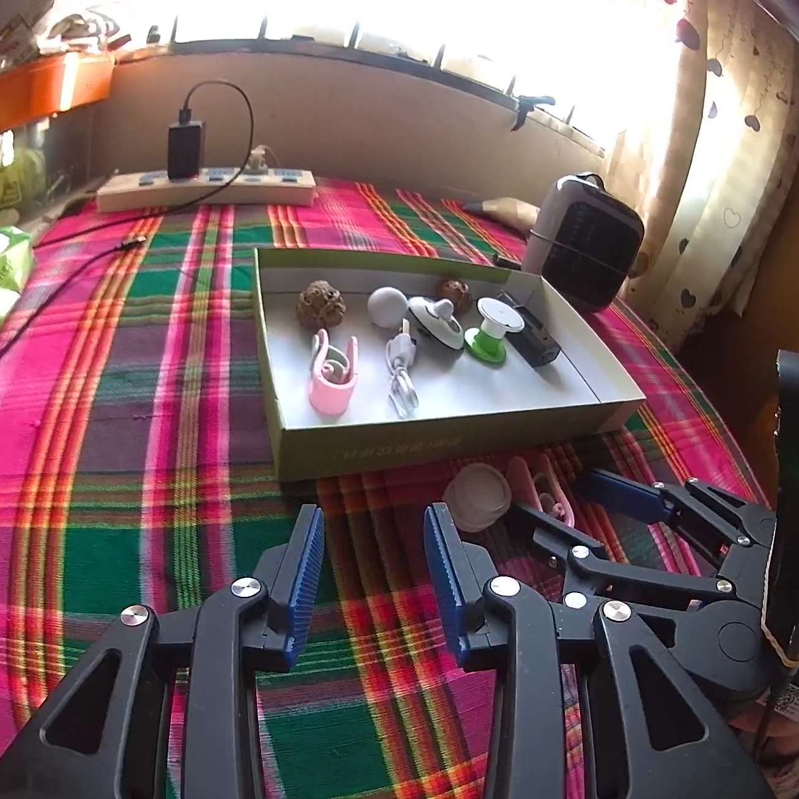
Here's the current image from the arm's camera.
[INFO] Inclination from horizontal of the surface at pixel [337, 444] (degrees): 88
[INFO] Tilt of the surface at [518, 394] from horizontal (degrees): 1
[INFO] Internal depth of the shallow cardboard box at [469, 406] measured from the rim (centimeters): 3.6
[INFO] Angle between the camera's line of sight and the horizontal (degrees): 44
